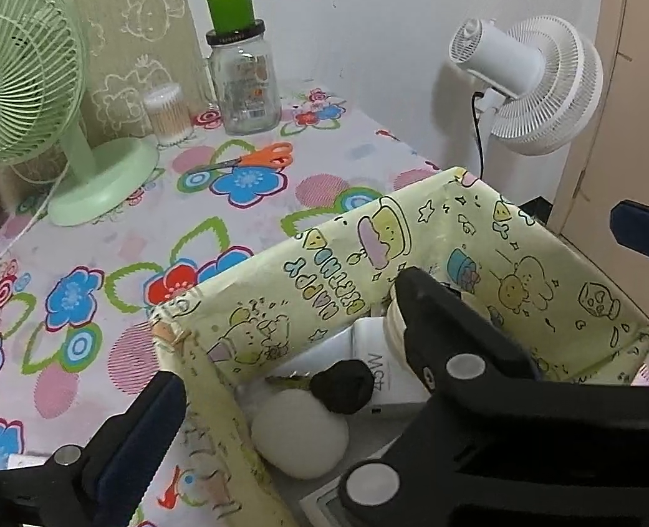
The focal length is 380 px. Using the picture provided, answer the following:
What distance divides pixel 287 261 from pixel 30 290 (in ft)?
1.108

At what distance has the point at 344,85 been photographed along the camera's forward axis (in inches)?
25.08

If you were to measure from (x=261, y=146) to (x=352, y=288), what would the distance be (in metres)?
0.290

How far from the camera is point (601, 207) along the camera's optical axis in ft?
3.363

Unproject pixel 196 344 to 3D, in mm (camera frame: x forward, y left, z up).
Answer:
(184, 65, -41)

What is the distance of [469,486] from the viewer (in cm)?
4.8

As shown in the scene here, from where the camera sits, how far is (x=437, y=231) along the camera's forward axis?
0.776 feet

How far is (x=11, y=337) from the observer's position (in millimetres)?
288

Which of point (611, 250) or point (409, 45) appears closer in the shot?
point (409, 45)

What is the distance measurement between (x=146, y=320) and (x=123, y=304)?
0.115 ft

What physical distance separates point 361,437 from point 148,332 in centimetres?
18.6

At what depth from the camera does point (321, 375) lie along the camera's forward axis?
0.684ft

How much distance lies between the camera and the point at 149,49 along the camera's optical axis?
1.475 feet

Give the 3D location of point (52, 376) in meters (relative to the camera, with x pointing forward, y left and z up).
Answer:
(0.257, 0.233, -0.095)

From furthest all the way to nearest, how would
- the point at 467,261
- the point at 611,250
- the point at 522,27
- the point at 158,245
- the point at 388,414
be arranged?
the point at 611,250 → the point at 522,27 → the point at 158,245 → the point at 467,261 → the point at 388,414

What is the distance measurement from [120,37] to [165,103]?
5.37 inches

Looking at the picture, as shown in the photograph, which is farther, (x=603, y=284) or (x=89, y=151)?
(x=89, y=151)

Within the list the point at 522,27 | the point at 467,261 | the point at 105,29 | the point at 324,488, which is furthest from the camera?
the point at 522,27

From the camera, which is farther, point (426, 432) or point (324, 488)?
point (324, 488)

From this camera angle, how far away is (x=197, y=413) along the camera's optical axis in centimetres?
13.8

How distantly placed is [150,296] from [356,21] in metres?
0.548

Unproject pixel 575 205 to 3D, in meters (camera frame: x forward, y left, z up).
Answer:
(1.128, -0.880, 0.206)

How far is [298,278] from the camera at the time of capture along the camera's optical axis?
0.196 meters
